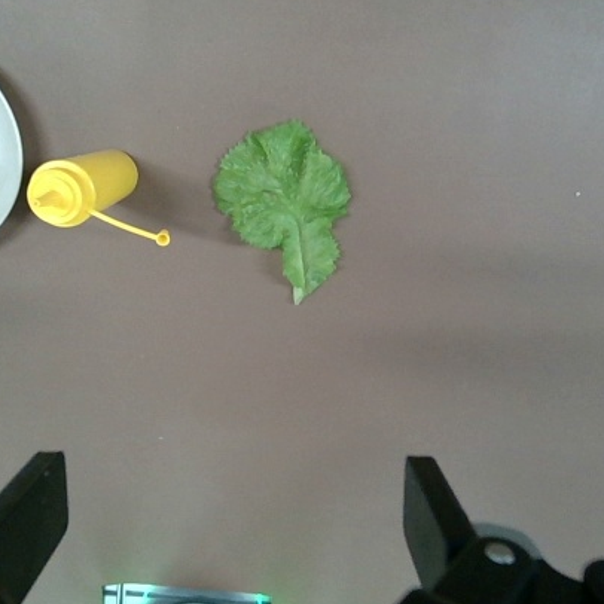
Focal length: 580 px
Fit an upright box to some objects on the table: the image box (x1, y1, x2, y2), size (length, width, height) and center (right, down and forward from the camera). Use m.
- yellow squeeze bottle: [27, 150, 171, 247], [0.097, 0.046, 0.149], [-0.145, -0.088, 0.457] m
- green leaf: [213, 121, 351, 305], [0.146, 0.108, 0.024], [-0.008, -0.090, 0.528] m

